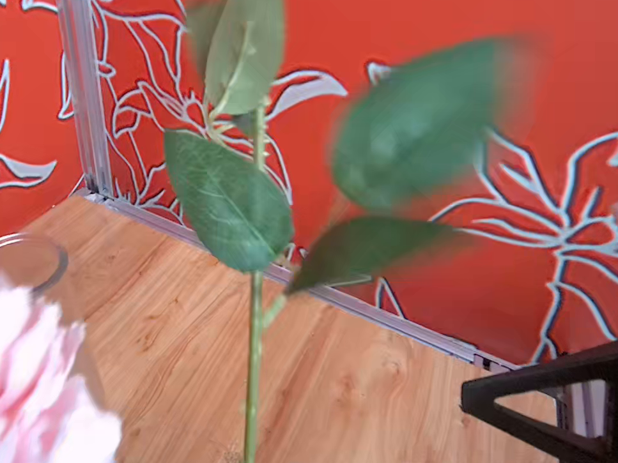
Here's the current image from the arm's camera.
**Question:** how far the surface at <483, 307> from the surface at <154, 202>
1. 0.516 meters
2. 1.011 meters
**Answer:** 1

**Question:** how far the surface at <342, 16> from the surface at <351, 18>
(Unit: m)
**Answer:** 0.010 meters

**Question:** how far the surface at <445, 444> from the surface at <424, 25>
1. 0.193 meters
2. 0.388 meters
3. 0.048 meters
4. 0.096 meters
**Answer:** 2

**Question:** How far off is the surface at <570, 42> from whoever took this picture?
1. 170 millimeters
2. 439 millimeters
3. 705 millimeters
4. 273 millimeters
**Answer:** 2

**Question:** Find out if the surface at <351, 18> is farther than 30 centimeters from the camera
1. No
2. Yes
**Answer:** 2

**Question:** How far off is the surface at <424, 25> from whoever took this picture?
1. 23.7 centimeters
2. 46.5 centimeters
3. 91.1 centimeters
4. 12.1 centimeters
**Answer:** 2

